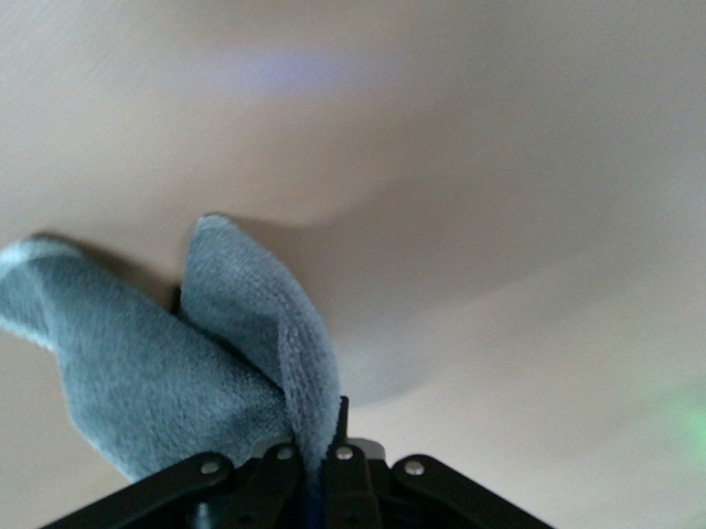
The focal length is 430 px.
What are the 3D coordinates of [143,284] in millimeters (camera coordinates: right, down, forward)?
(-80, 7, 160)

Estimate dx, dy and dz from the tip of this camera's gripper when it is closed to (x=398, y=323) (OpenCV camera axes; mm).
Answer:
(30, -34, 32)

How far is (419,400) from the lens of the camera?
230 mm

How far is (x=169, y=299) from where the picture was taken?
0.165 m

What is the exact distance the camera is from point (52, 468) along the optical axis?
206 millimetres

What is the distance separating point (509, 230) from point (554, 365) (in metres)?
0.102

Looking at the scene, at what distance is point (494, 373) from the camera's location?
229 millimetres

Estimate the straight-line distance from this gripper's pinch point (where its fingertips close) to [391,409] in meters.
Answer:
0.075

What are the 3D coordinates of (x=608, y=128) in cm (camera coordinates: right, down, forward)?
(9.6, -5.2, 16.0)

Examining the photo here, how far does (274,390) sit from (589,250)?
0.151 m

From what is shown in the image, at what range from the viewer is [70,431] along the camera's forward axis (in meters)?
0.195

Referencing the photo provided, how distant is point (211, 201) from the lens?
0.147 meters

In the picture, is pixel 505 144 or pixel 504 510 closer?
pixel 504 510

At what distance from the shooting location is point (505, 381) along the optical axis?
236mm

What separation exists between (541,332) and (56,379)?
0.224 m

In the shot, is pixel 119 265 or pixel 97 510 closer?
pixel 97 510

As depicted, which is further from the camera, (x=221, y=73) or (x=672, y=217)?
(x=672, y=217)

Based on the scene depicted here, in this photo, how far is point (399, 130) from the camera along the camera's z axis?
145 millimetres

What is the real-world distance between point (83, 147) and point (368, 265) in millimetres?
106

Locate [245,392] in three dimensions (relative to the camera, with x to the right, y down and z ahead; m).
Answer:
(-0.038, 0.043, 0.145)

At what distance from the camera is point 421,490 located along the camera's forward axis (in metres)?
0.101

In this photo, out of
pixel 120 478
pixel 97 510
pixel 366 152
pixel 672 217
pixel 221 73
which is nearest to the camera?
pixel 97 510

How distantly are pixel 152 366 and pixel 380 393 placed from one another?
4.59 inches

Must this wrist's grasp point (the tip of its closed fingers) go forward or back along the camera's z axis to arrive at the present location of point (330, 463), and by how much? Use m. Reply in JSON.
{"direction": "back", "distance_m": 0.050}

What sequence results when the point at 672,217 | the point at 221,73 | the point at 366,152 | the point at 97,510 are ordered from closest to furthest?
1. the point at 97,510
2. the point at 221,73
3. the point at 366,152
4. the point at 672,217

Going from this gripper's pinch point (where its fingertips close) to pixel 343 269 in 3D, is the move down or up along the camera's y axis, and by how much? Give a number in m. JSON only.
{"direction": "up", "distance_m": 0.058}

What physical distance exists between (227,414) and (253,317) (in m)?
0.033
